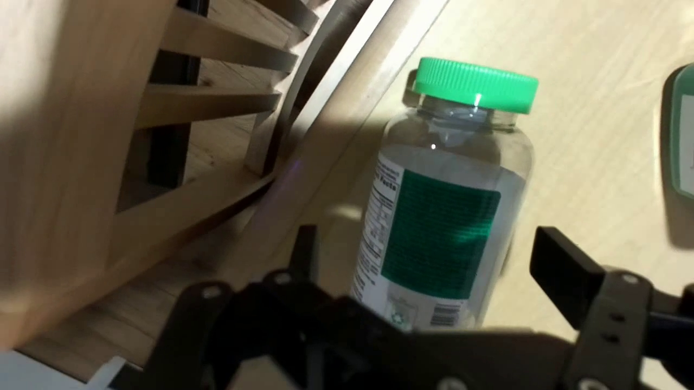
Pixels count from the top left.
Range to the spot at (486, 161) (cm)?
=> ~18.3 cm
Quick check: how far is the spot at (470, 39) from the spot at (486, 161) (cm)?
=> ~10.2 cm
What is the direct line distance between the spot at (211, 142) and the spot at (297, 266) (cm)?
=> ~105.7 cm
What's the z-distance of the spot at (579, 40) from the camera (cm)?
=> ~24.4 cm
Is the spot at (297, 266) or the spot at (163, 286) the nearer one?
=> the spot at (297, 266)
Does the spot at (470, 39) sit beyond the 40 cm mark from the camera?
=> no
